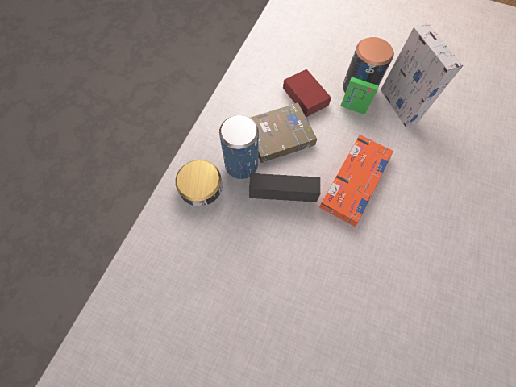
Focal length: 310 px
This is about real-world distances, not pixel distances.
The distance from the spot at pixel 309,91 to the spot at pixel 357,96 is 10 centimetres.
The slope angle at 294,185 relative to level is 0°.
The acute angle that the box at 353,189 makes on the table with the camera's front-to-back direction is 29°.
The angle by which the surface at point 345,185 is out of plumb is 90°.
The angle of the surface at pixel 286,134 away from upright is 90°.
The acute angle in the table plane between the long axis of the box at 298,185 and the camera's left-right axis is 3°.
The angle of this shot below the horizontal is 67°.
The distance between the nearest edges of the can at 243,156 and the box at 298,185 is 1 centimetre.
